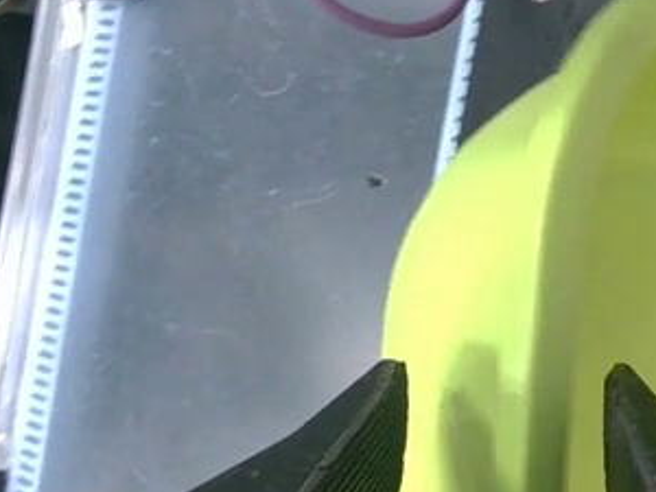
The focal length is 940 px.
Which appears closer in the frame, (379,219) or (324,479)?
(324,479)

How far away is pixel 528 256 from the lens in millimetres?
127

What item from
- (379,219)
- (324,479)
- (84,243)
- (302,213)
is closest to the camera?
(324,479)

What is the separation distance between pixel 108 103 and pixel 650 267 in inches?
23.40

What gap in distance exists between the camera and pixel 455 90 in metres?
0.498

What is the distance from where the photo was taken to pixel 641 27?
138 mm

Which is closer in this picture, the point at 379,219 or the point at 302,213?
the point at 379,219

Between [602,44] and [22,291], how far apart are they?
2.392ft

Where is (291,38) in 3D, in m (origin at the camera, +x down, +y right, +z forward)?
(-0.128, -0.019, 0.599)

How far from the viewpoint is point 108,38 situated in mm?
752

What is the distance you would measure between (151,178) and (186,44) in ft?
0.311

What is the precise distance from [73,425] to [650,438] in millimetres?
677

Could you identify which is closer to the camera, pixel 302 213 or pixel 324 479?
pixel 324 479

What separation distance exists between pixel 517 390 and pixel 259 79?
1.684ft

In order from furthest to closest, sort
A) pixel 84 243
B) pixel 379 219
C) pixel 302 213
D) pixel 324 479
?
pixel 84 243 > pixel 302 213 > pixel 379 219 > pixel 324 479

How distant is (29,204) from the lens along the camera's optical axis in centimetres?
81.2

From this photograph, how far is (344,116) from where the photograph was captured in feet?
1.834

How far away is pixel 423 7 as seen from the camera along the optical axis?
521 millimetres

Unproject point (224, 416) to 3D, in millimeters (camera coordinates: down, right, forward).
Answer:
(106, -61, 612)

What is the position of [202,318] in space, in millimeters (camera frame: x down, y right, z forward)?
(47, -76, 637)

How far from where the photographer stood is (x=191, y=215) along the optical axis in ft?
2.151

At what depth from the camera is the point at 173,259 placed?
66.7 centimetres

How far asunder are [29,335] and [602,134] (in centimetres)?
71.7
